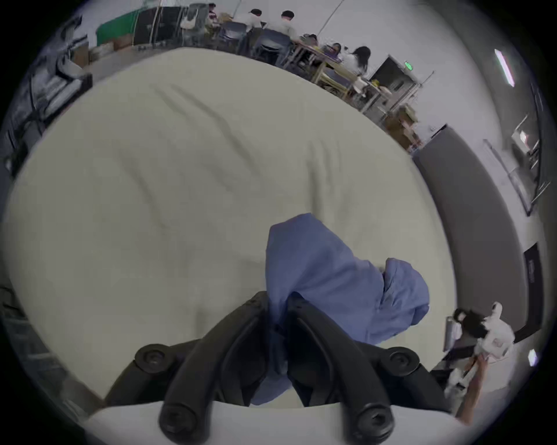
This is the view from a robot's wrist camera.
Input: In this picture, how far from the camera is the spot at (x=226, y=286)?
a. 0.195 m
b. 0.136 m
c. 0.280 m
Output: a.
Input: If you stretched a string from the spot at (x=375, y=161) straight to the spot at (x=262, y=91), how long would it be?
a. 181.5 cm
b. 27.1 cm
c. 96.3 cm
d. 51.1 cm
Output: d.
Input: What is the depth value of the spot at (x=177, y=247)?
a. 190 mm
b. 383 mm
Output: a.
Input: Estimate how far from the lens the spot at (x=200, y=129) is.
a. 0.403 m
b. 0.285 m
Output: b.
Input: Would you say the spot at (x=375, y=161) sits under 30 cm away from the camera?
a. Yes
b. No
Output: b.
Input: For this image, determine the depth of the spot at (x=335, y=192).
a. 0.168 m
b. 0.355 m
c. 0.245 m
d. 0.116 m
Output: b.
